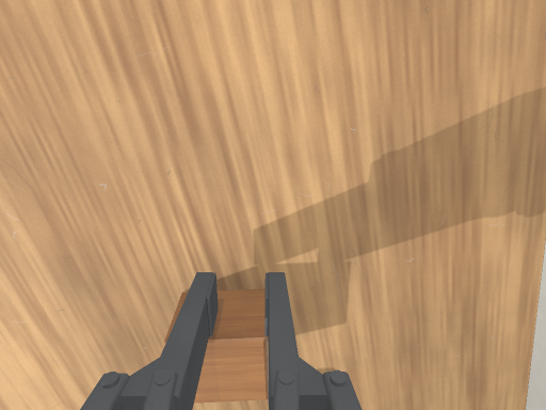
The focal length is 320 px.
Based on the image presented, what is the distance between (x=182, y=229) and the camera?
0.542 feet

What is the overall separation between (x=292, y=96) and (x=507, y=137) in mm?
104

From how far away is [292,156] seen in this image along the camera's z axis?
0.502 feet

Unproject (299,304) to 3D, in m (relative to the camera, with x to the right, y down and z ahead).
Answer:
(0.015, 0.057, 0.186)

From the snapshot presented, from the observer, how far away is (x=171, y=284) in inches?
6.99

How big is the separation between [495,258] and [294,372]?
0.14 meters

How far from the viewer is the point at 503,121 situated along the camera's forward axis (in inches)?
5.91

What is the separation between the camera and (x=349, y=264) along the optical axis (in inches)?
6.95

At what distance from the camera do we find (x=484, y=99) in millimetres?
146

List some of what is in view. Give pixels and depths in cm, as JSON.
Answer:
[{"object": "block", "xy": [235, 349], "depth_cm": 14.7}]

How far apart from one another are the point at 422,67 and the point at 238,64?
0.08 m

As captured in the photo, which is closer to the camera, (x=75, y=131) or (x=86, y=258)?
(x=75, y=131)

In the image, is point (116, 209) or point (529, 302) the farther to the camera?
point (529, 302)

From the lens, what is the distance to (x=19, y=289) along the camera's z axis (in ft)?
0.58

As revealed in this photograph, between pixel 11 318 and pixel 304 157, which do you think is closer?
pixel 304 157

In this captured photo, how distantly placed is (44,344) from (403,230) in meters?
0.21

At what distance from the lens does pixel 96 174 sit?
0.503 feet

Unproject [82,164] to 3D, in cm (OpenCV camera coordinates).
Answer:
(-8.9, -1.9, 15.1)
